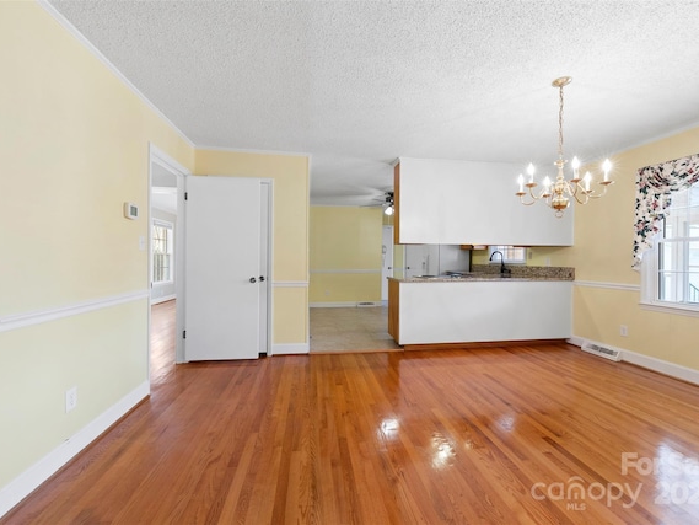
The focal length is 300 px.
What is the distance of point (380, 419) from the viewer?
2115 millimetres

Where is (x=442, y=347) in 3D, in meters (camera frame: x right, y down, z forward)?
(1.23, 1.11, 3.91)

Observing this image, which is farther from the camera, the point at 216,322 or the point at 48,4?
the point at 216,322

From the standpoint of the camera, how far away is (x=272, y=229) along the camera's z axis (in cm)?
353

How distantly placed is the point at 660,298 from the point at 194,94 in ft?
16.0

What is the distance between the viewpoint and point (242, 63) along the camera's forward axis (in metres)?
1.99

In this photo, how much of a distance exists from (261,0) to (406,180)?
2657 mm

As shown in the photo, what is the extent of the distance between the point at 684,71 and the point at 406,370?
312 cm

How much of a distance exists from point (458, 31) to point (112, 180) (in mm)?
2374

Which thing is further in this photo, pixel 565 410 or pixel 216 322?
pixel 216 322

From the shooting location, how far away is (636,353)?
10.6 feet

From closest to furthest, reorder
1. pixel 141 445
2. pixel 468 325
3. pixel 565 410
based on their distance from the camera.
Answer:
1. pixel 141 445
2. pixel 565 410
3. pixel 468 325

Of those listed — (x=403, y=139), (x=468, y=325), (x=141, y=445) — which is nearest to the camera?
(x=141, y=445)

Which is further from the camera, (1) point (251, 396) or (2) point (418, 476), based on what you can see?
(1) point (251, 396)

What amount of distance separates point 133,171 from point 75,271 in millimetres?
928

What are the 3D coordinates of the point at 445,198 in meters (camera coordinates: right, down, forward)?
(1.28, -0.85, 3.97)

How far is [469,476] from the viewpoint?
1562 mm

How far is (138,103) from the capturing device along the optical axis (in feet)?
7.78

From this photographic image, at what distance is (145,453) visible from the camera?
179cm

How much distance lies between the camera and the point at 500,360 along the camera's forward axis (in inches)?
134

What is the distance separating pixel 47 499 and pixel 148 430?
0.58m

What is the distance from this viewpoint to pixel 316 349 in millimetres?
3759

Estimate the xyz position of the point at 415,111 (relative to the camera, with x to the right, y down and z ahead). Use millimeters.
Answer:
(576, -1304, 2585)
